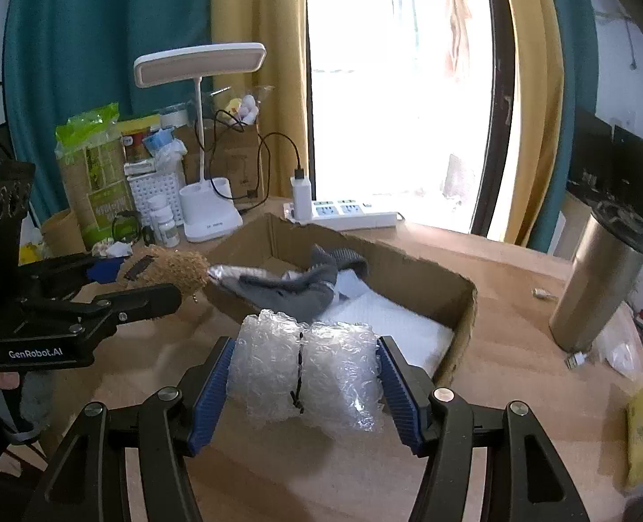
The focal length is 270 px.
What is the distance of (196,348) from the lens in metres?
0.251

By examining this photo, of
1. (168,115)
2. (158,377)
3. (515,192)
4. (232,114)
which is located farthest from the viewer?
(515,192)

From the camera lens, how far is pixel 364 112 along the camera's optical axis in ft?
4.656

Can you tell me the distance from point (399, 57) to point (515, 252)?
1.305m

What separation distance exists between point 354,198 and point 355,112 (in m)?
1.219

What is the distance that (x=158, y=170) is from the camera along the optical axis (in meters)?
0.400

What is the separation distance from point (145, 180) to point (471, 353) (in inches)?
21.21

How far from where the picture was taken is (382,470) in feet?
0.511

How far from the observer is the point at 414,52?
3.539 ft

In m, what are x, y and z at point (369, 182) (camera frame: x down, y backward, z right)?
(-0.534, -1.804, 0.331)

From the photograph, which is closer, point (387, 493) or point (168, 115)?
point (387, 493)

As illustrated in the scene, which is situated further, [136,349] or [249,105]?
[249,105]

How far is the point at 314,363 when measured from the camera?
9.2 cm

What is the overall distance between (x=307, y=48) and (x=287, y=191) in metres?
0.410

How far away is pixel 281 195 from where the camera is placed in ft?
2.008

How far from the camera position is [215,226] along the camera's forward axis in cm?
43.3

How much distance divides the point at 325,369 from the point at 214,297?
210 millimetres

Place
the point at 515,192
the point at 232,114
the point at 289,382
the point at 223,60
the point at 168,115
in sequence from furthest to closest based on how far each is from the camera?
1. the point at 515,192
2. the point at 168,115
3. the point at 232,114
4. the point at 223,60
5. the point at 289,382

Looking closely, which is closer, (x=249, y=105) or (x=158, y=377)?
(x=158, y=377)

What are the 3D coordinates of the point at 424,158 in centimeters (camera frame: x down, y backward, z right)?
(-63.9, -155.7, 65.3)

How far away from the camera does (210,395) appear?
7.7cm

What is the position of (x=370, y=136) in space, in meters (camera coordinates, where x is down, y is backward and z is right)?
(-0.750, -1.525, 0.303)

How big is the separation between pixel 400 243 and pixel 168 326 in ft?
1.120
